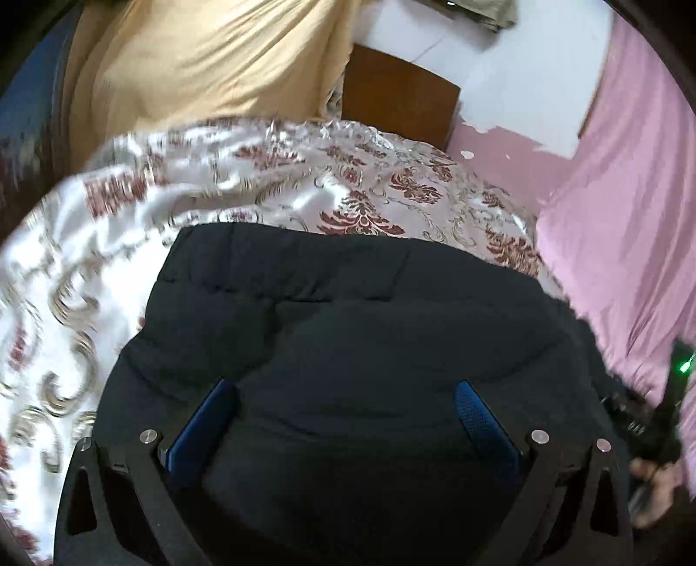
[request] If you stretched a string from the point at column 558, row 263 straight to the point at column 386, row 93, how long would it be?
[reply] 1.206 m
[request] Is the camera closer to the flowered cover at pixel column 270, row 183 than to the point at column 332, row 102? (Y/N)
[reply] Y
[request] Depth check: which is nearer the camera, the point at column 194, row 161 or the point at column 436, row 181?
[reply] the point at column 194, row 161
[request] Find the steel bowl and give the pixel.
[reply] not found
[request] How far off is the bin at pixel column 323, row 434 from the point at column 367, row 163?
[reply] no bin in view
